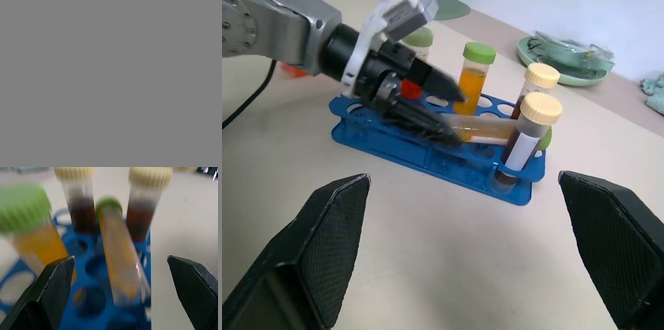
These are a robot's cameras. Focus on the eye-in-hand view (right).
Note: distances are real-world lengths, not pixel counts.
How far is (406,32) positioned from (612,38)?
588mm

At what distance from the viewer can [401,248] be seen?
9.50 inches

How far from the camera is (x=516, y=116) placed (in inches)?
12.42

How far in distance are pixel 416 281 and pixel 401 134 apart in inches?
5.49

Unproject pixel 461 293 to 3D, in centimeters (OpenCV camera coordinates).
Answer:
(1.5, 10.6, 22.4)

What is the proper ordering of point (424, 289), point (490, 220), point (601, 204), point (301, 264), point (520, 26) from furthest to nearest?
point (520, 26), point (490, 220), point (424, 289), point (601, 204), point (301, 264)

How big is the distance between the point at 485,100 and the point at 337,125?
0.657 ft

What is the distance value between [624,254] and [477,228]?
21.0 cm

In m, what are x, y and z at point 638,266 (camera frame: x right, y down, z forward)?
(0.044, 0.023, 0.062)

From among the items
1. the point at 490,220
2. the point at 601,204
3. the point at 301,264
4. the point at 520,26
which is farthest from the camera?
the point at 520,26

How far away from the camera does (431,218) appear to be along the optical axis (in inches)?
10.61

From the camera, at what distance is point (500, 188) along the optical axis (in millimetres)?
298

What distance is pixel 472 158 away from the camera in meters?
0.278

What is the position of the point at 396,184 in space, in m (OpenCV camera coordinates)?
(-0.049, 0.022, 0.290)

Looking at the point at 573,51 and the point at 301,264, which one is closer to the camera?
the point at 301,264

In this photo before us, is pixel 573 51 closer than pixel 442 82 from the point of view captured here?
No

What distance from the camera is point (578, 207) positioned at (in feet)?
0.285

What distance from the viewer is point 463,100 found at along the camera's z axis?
304mm

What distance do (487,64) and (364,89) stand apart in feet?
0.422

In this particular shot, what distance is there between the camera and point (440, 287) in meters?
0.225

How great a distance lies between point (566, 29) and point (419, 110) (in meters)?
0.571

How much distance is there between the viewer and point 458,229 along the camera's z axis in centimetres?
26.7

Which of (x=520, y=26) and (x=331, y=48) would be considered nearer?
(x=331, y=48)
